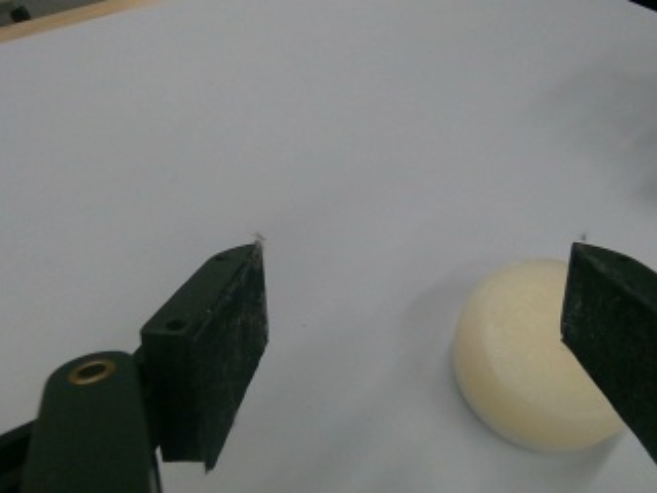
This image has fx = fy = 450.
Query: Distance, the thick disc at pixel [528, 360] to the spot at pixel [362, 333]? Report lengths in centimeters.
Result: 6.7 centimeters.
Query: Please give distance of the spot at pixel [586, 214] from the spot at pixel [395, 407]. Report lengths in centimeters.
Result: 14.4 centimeters.
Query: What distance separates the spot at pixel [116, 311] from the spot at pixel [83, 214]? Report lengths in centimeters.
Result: 6.3 centimeters.
